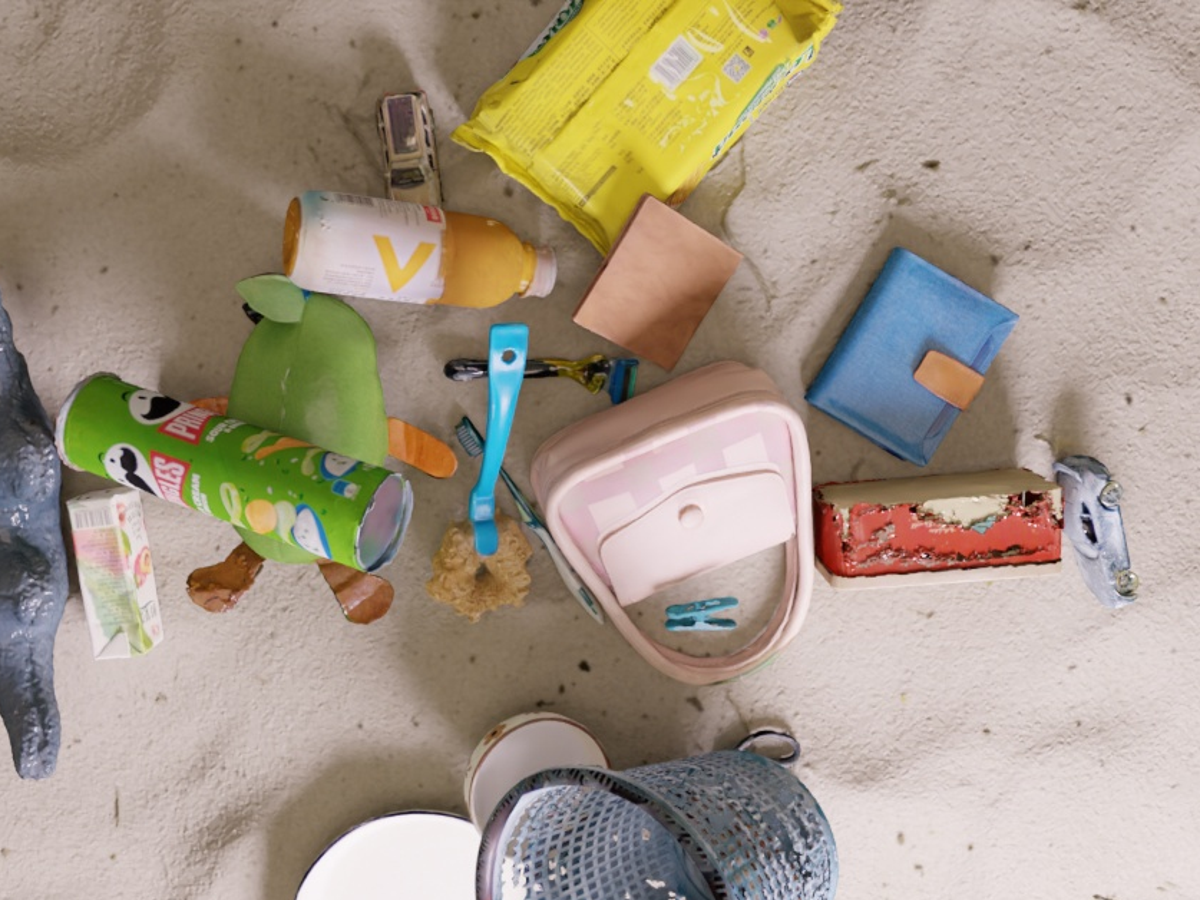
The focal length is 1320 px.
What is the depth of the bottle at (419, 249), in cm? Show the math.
Opposite edges: (283, 235), (557, 271)
True size parallel to the image plane ~ 19.3 cm
Size in pixels = sqrt((557 - 283)**2 + (271 - 235)**2) = 276 px
Depth = focal length * true size / size in pixels = 1320 * 19.3 / 276 = 92.3 cm
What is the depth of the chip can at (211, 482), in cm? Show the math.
Opposite edges: (59, 415), (405, 534)
True size parallel to the image plane ~ 24.4 cm
Size in pixels = sqrt((405 - 59)**2 + (534 - 415)**2) = 366 px
Depth = focal length * true size / size in pixels = 1320 * 24.4 / 366 = 88.0 cm
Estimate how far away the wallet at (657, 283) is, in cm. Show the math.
Opposite edges: (694, 223), (619, 347)
True size parallel to the image plane ~ 10.2 cm
Size in pixels = sqrt((694 - 619)**2 + (347 - 223)**2) = 145 px
Depth = focal length * true size / size in pixels = 1320 * 10.2 / 145 = 92.9 cm
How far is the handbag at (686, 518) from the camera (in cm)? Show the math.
Opposite edges: (636, 395), (768, 660)
True size parallel to the image plane ~ 21.9 cm
Size in pixels = sqrt((768 - 636)**2 + (660 - 395)**2) = 296 px
Depth = focal length * true size / size in pixels = 1320 * 21.9 / 296 = 97.7 cm
